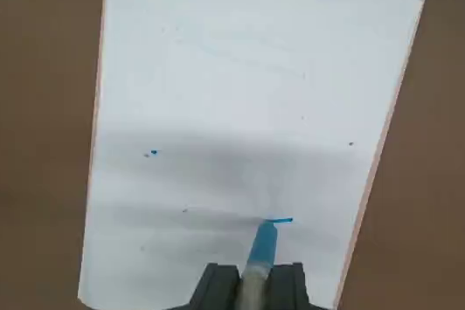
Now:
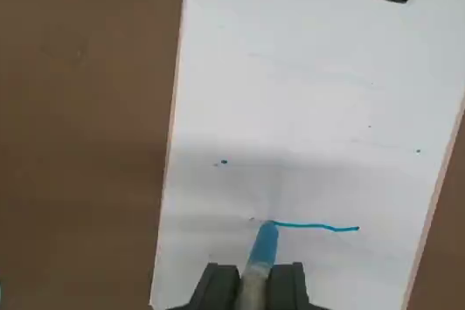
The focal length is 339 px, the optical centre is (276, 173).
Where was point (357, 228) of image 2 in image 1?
[291, 219]
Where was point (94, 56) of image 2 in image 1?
[9, 36]
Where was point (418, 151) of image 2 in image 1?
[350, 144]
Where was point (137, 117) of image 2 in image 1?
[60, 103]
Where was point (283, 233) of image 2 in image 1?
[217, 224]
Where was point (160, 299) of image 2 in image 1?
[92, 294]
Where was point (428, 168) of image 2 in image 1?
[361, 159]
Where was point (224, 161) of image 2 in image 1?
[154, 152]
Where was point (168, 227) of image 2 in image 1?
[97, 218]
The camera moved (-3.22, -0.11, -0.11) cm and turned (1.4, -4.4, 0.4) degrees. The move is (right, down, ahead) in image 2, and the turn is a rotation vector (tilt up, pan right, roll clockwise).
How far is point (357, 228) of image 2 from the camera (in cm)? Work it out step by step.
Same point in image 1: (291, 219)
Lens distortion: small
Corrected for the turn = (291, 219) rotated by (-1.4, 4.4, -0.4) degrees = (318, 228)
Parallax in x = 318 − 357 = -39 px
Pixels from centre = 318 − 276 = 42 px
Depth = (focal length × move right − pixels from centre × move ahead) ÷ parallax = (339 × (-3.22) − 42 × (-0.11)) ÷ (-39) = (-1091.58 − (-4.62)) ÷ (-39) = -1086.96 ÷ (-39) = 27.9 cm
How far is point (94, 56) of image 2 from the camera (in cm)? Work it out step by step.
Same point in image 1: (9, 36)
Lens distortion: small
Corrected for the turn = (9, 36) rotated by (-1.4, 4.4, -0.4) degrees = (50, 54)
Parallax in x = 50 − 94 = -44 px
Pixels from centre = 50 − 276 = -226 px
Depth = (focal length × move right − pixels from centre × move ahead) ÷ parallax = (339 × (-3.22) − (-226) × (-0.11)) ÷ (-44) = (-1091.58 − 24.86) ÷ (-44) = -1116.44 ÷ (-44) = 25.4 cm
